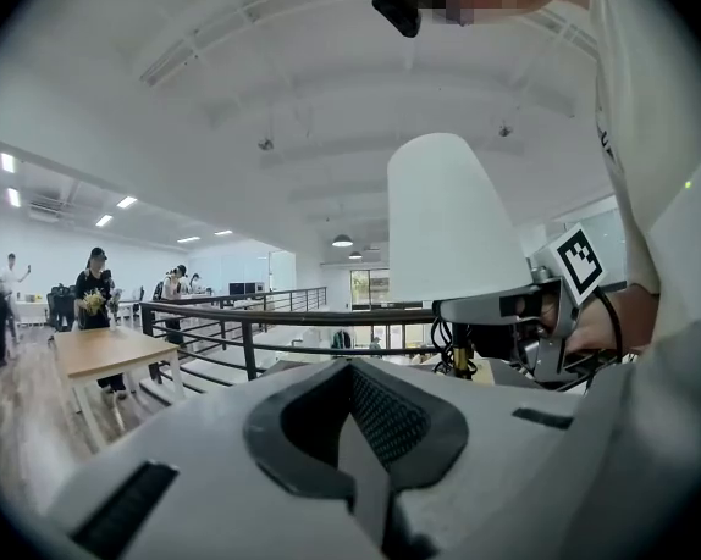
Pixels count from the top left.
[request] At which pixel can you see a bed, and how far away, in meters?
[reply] can't see any bed
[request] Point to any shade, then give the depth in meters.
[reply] (453, 227), 0.15 meters
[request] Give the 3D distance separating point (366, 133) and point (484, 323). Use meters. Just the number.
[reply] 3.71
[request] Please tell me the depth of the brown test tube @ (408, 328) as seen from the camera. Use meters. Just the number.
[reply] not in this picture
